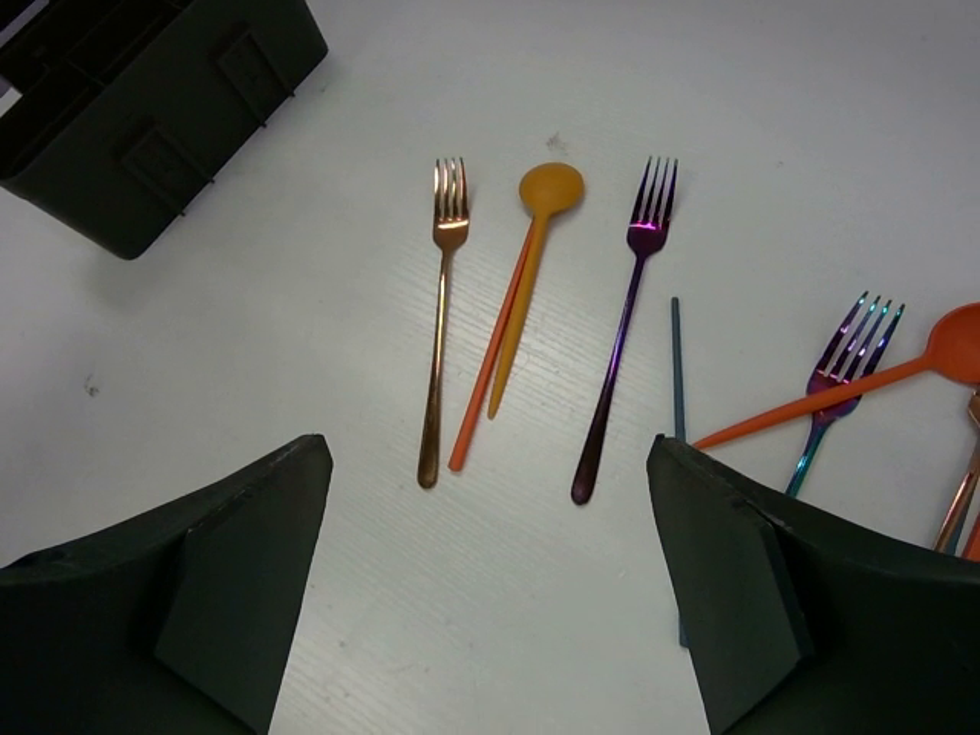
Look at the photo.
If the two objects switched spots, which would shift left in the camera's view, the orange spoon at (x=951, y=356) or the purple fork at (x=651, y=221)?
the orange spoon
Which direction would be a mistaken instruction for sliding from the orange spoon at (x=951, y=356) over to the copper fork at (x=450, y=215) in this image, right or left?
right
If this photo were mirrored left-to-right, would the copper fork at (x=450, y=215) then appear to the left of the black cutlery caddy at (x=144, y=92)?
yes
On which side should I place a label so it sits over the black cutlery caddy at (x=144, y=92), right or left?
left
